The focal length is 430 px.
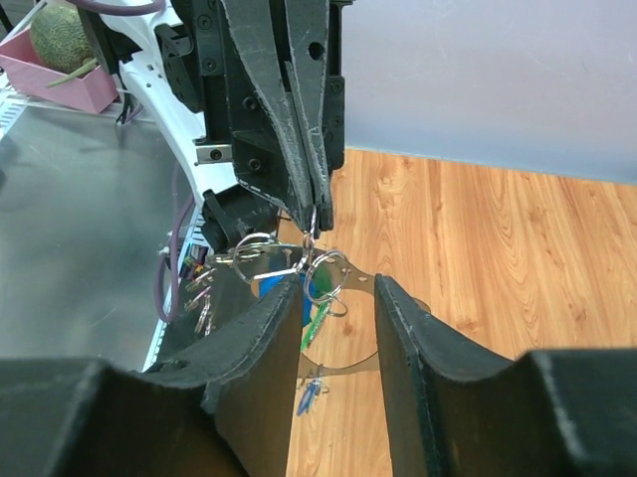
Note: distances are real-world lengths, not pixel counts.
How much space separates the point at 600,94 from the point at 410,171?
339 mm

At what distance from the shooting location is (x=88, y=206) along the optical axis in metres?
0.66

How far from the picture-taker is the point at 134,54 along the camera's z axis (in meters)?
0.50

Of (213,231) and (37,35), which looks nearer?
(213,231)

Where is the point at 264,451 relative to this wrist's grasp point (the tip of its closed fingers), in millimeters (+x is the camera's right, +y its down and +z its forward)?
(-13, 24, -67)

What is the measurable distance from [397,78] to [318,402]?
1.705ft

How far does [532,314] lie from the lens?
607 millimetres

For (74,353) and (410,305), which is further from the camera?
(74,353)

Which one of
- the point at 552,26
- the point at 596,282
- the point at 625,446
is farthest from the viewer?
the point at 596,282

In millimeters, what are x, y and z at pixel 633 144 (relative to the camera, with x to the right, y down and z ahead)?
(586, -175, 753)

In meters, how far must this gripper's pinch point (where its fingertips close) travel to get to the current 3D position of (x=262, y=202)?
0.37

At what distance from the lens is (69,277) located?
0.59m

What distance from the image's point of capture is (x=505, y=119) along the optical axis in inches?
29.25

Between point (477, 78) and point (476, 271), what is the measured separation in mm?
320

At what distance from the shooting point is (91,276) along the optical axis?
1.943 ft

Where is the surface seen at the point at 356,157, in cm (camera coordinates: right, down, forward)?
(7.0, -14.5, 76.0)

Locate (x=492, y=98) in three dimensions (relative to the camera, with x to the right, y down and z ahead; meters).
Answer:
(0.299, -0.240, 0.714)

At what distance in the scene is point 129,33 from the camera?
43.7 centimetres

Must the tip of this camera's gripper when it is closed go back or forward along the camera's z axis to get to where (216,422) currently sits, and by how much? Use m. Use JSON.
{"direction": "back", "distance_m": 0.094}

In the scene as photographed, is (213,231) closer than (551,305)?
Yes

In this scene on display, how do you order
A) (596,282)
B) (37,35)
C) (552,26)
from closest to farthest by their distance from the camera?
(552,26), (596,282), (37,35)

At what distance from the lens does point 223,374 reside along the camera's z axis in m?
0.07

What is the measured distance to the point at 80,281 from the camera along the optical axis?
1.924 feet

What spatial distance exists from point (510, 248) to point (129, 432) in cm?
70.9

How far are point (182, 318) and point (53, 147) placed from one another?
0.39 metres

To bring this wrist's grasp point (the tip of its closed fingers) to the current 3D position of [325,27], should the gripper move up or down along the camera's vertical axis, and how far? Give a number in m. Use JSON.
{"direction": "up", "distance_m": 0.110}

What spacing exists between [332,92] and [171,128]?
0.33 m
